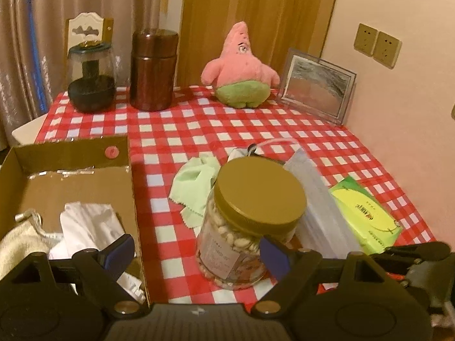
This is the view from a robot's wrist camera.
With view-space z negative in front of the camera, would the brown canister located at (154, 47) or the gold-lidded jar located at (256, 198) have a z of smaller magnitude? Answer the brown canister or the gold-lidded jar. The gold-lidded jar.
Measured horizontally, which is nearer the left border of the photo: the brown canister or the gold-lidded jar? The brown canister.
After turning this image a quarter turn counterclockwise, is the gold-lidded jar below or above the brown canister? Above.
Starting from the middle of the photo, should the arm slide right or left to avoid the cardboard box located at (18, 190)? Right.
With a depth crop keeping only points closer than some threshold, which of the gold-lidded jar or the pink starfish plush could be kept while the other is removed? The gold-lidded jar.
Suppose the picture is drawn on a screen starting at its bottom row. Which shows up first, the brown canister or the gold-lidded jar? The gold-lidded jar.
